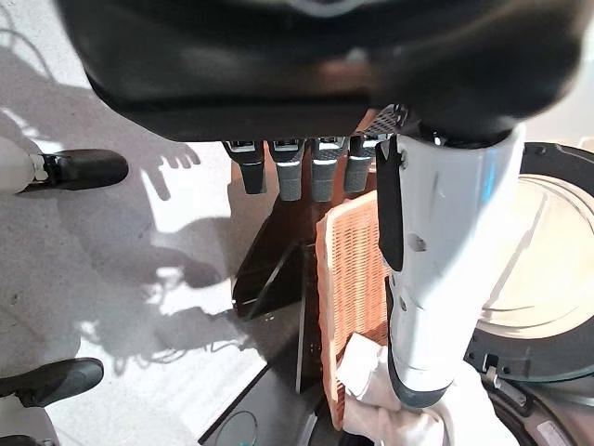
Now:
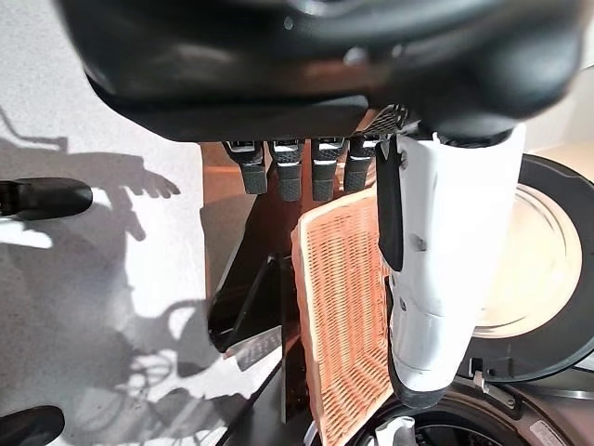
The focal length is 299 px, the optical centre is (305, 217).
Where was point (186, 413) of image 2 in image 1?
[208, 369]
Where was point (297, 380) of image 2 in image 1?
[313, 358]
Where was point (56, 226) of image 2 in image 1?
[94, 196]
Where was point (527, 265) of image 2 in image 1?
[559, 269]
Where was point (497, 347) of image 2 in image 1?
[517, 347]
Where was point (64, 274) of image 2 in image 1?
[102, 241]
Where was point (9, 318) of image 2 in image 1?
[55, 278]
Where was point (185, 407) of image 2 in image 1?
[207, 365]
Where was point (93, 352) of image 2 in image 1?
[128, 312]
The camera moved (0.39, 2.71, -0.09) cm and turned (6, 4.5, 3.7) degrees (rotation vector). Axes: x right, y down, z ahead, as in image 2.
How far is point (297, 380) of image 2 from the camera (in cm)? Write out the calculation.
Same point in image 1: (313, 358)
Lens distortion: small
Without the rotation = (313, 358) rotated by (-6, -4.5, -3.7) degrees = (300, 398)
Disparity in y = 398 - 380 = 18 px
Pixels from centre = 398 - 217 = 181 px
Depth = (focal length × move down - pixels from centre × move ahead) / disparity = (299 × 2.71 - 181 × (-0.09)) / 18 = (810.29 - (-16.29)) / 18 = 826.58 / 18 = 45.9 cm
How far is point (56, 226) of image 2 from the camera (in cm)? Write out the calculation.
Same point in image 1: (94, 196)
Lens distortion: small
Without the rotation = (94, 196) rotated by (-6, -4.5, -3.7) degrees = (57, 242)
Disparity in y = 242 - 226 = 16 px
Pixels from centre = 242 - 217 = 25 px
Depth = (focal length × move down - pixels from centre × move ahead) / disparity = (299 × 2.71 - 25 × (-0.09)) / 16 = (810.29 - (-2.25)) / 16 = 812.54 / 16 = 50.8 cm
